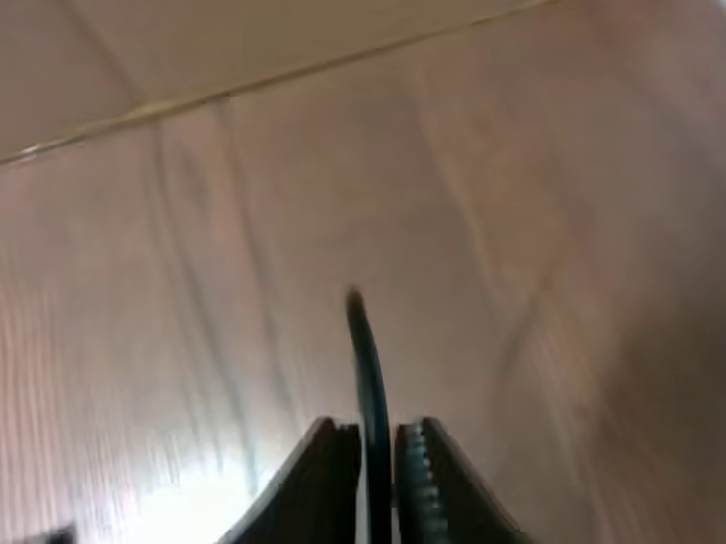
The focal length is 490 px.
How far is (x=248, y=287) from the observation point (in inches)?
17.31

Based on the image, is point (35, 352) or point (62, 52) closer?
point (62, 52)

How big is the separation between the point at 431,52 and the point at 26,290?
45.4cm

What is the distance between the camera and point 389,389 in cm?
40.2

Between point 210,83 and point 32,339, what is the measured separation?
0.287 meters

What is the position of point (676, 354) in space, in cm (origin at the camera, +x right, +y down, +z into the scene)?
(25.8, 6.8, 39.3)

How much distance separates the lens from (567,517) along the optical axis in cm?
36.3

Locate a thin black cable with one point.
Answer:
(368, 363)

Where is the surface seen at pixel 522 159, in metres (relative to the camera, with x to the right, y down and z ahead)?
(0.151, -0.106, 0.459)

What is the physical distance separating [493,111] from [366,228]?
174 mm

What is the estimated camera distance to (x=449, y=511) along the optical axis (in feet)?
0.202

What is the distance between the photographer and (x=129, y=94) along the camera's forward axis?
0.469 meters

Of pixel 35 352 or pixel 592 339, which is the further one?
pixel 35 352

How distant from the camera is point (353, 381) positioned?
40.8 cm

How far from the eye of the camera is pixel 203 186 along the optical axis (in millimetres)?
475

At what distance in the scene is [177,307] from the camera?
0.439 metres

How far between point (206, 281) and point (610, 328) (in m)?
0.352

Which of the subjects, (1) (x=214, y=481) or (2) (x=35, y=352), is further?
(2) (x=35, y=352)
